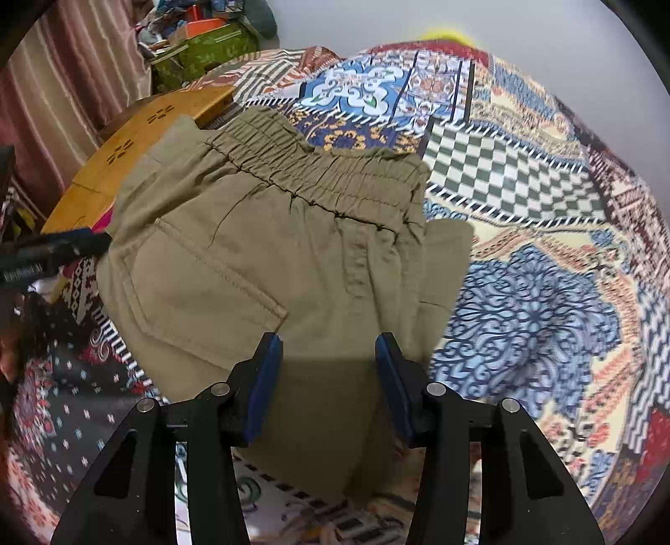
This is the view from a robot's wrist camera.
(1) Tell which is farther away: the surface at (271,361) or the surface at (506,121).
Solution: the surface at (506,121)
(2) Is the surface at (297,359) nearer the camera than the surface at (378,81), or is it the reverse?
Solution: the surface at (297,359)
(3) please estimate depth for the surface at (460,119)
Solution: 26 cm
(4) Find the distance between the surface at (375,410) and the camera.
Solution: 11 cm
